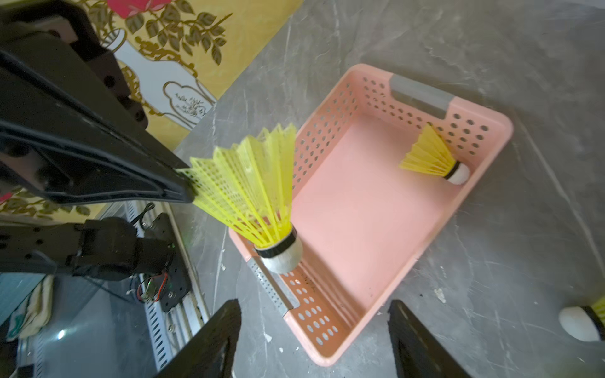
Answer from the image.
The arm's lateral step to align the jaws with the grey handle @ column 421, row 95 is 136 mm right.
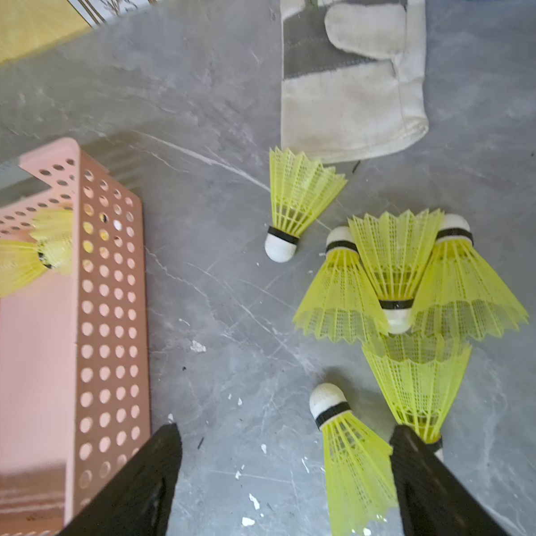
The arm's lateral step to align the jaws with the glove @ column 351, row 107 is 64 mm right.
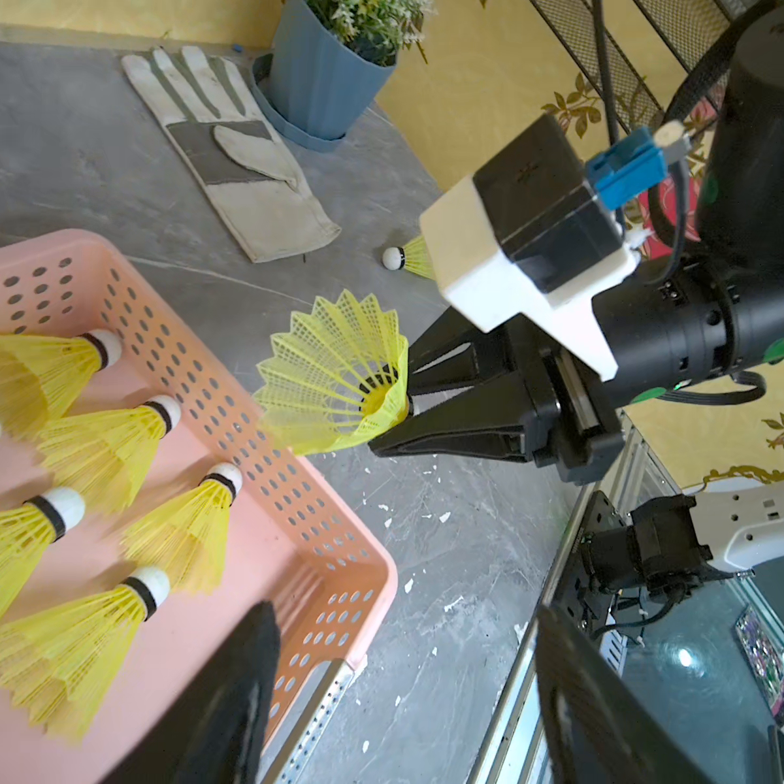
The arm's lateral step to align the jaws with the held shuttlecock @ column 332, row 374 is 29 mm left.
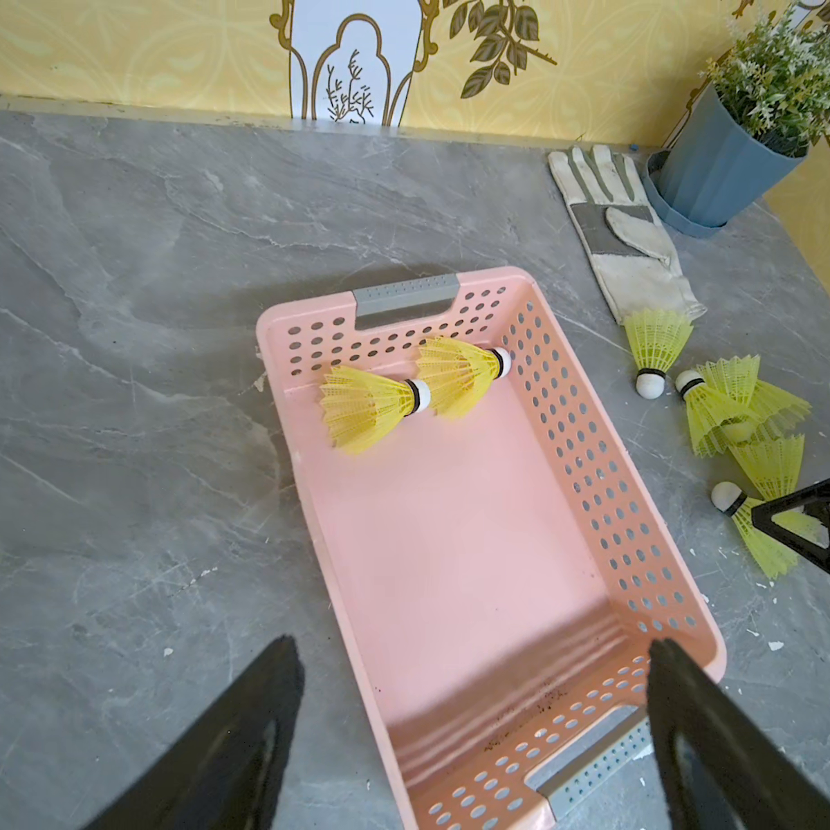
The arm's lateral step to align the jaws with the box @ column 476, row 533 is 9 mm right.
